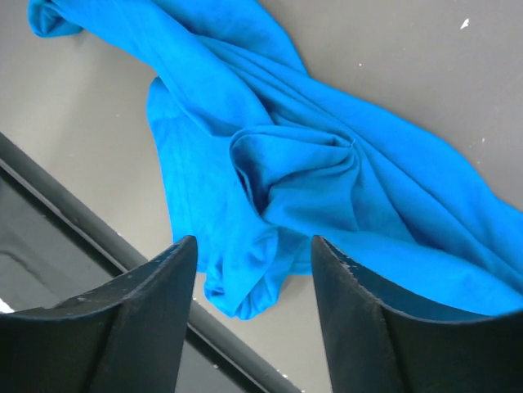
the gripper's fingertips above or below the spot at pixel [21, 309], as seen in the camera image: above
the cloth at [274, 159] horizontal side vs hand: right
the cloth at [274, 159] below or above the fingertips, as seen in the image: above
